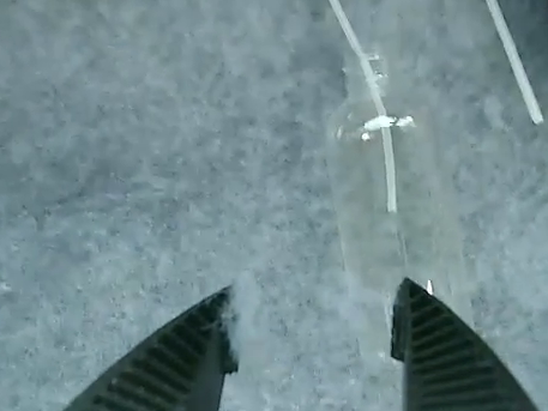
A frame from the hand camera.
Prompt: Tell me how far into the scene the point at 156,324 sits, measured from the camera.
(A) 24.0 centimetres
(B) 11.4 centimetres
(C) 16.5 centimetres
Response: A

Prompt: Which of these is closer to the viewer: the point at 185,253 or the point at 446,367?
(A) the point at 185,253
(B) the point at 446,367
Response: B

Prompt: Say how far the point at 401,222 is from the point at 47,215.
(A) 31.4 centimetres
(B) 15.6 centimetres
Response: B

